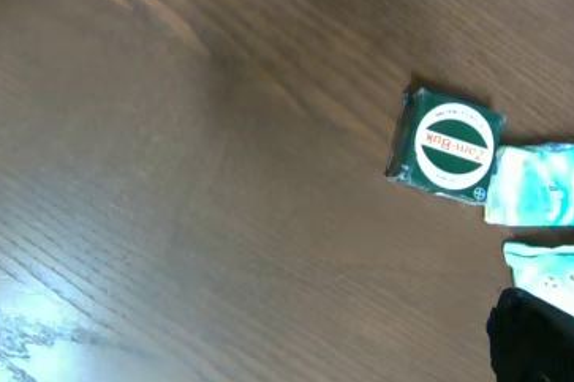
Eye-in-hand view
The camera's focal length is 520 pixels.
How far across, left or right, is the teal packet at (544, 193) from the jaws, in cm? Answer: right by 20.0
What is the distance that the fingertips are from the green packet at (446, 138), in cm? Digits only. Answer: 27.3
gripper pushed 12 cm where it points... still short of the teal packet at (544, 193)? Write 1 for yes and 0 for no. Answer: 1
